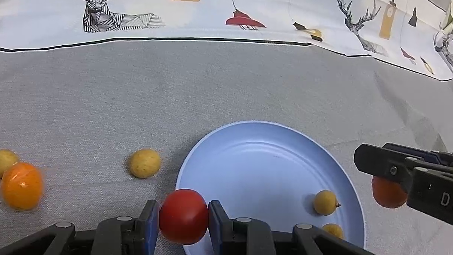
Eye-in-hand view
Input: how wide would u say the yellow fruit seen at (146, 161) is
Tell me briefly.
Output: About 1.2 inches, judging by the image.
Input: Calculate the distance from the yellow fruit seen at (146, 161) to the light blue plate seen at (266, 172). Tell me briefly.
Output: Roughly 5.0 inches.
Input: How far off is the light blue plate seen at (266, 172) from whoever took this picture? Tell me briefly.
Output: Close to 11.2 inches.
